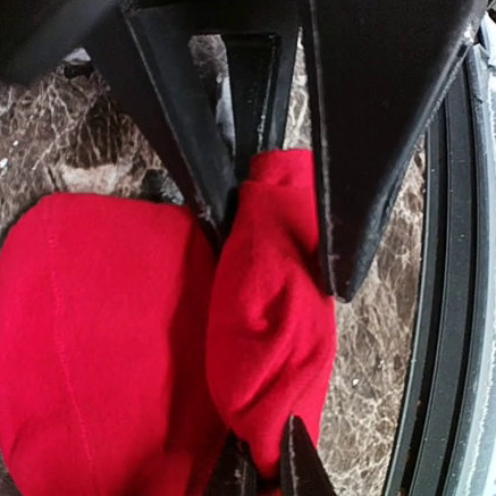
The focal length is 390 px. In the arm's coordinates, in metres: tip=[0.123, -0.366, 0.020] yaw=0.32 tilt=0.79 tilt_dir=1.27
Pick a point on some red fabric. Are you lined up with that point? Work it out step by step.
Red fabric: at (99, 356)
Spot straight below the gripper: (245, 417)
Gap right in the picture ~ -0.041 m
Gap up in the picture ~ 0.021 m
Picture right, in the arm's axes = (cos(yaw), sin(yaw)) = (cos(0.32), sin(0.32)) = (0.949, 0.315)
Picture up, in the arm's axes = (-sin(yaw), cos(yaw)) = (-0.315, 0.949)
Move = gap right * picture right + gap up * picture up = -0.041 * (0.949, 0.315) + 0.021 * (-0.315, 0.949) = (-0.046, 0.007) m
Target = tip + move = (0.123, -0.366) + (-0.046, 0.007) = (0.077, -0.359) m
Distance to move = sqrt((-0.046)**2 + 0.007**2) = 0.047 m
Lined up (within 0.02 m)? 0.047 >= 0.02, so no
